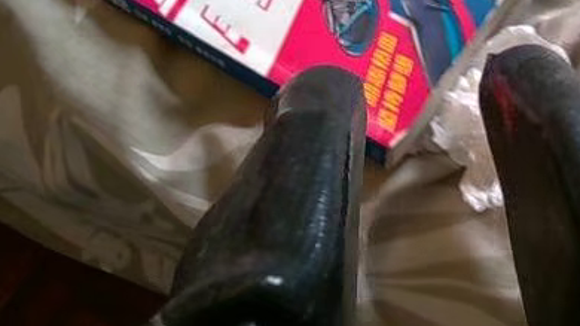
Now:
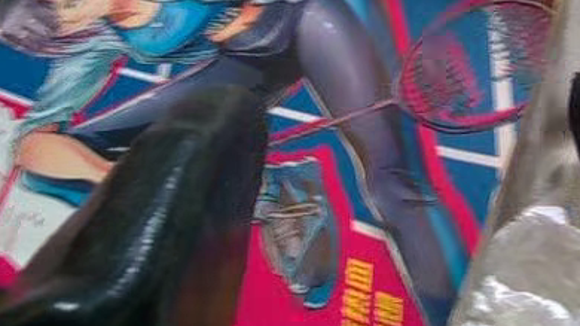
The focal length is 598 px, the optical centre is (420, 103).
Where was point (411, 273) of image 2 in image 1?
[422, 48]
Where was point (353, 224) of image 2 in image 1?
[389, 13]
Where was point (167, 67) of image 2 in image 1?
out of view
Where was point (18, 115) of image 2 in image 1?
out of view
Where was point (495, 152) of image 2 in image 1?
out of view
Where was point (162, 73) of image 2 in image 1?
out of view
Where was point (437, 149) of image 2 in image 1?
out of view
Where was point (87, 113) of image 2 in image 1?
out of view
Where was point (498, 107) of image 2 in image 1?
out of view
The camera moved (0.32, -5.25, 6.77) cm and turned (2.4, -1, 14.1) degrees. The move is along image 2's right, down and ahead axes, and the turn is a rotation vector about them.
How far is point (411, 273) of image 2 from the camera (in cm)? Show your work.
In image 1: (422, 48)
Lens distortion: small
Without the rotation = (422, 48) rotated by (-2.4, 1, -14.1) degrees = (422, 73)
Parallax in y = 73 - 273 = -200 px
Pixels from centre = 73 - 103 = -30 px
Depth = (focal length * move down - pixels from centre * move ahead) / parallax = (598 * (-5.25) - (-30) * 6.77) / (-200) = (-3139.5 - (-203.1)) / (-200) = -2936.4 / (-200) = 14.7 cm
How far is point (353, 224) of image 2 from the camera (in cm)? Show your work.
In image 1: (389, 13)
Lens distortion: small
Without the rotation = (389, 13) rotated by (-2.4, 1, -14.1) degrees = (382, 47)
Parallax in y = 47 - 224 = -177 px
Pixels from centre = 47 - 103 = -56 px
Depth = (focal length * move down - pixels from centre * move ahead) / parallax = (598 * (-5.25) - (-56) * 6.77) / (-177) = (-3139.5 - (-379.12)) / (-177) = -2760.38 / (-177) = 15.6 cm
